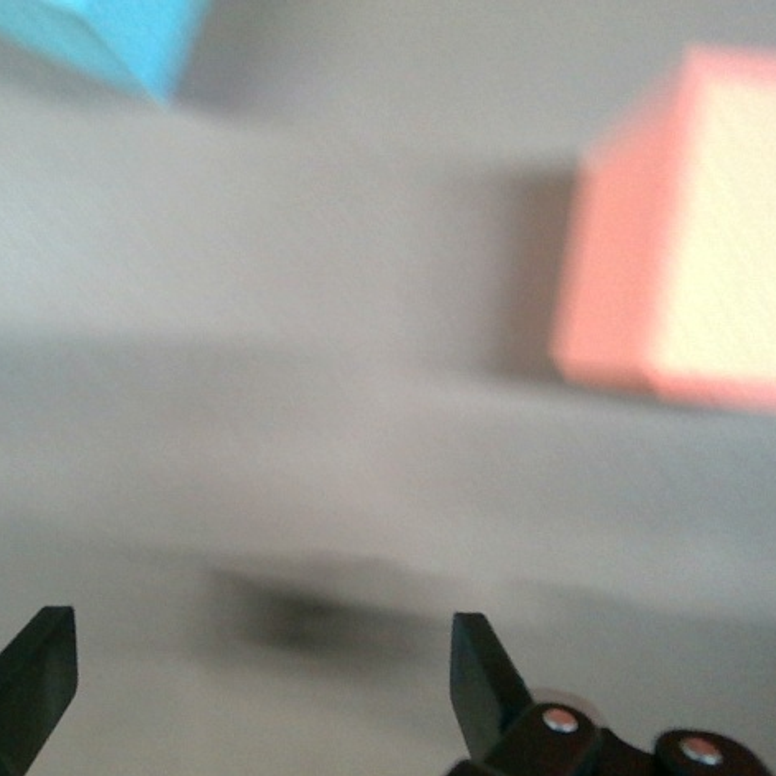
Input: To slide the light blue block near 132,45 horizontally in the image until it touches the orange block near 692,292, which way does the light blue block near 132,45 move, left or right?
A. left
B. right
Output: B
Input: Viewed in portrait after an anticlockwise quarter-turn, does the orange block near 692,292 lie toward the top or bottom?
A. bottom
B. top
Output: B
